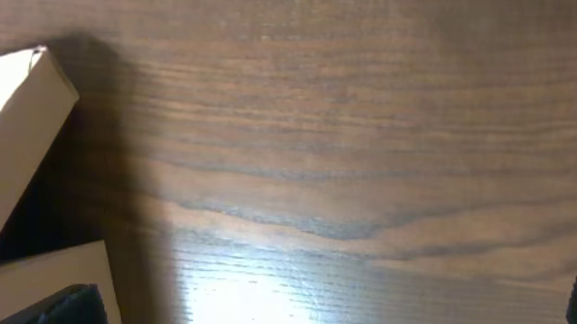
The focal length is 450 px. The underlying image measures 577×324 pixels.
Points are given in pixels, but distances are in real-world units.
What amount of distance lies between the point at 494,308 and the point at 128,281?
235 millimetres

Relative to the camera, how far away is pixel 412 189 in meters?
0.268

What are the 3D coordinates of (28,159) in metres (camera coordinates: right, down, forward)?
(-0.145, -0.002, 0.263)

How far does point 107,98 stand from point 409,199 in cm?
20.9

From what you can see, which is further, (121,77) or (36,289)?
(121,77)

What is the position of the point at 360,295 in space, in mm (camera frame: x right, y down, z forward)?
(45, 82, 278)

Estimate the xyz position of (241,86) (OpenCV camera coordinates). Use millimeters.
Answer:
(-29, -48, 290)

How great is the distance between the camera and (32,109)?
271mm

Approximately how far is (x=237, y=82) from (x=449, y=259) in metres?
0.171

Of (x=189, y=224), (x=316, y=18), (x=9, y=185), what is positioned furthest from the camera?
(x=189, y=224)

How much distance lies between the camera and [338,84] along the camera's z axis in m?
0.276

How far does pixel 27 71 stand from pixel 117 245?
4.97 inches

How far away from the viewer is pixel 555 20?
24.6 cm

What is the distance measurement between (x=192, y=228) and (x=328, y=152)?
103 mm

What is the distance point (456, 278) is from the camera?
10.40 inches

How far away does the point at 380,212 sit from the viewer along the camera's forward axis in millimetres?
273

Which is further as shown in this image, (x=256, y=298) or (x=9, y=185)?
(x=256, y=298)

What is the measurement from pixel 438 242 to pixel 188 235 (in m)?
0.159

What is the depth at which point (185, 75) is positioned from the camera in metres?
0.298

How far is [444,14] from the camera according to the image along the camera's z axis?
26.0 cm

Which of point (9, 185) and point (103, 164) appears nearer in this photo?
point (9, 185)

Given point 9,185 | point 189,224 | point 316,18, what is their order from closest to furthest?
point 9,185 < point 316,18 < point 189,224

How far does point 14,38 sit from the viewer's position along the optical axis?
1.069 ft
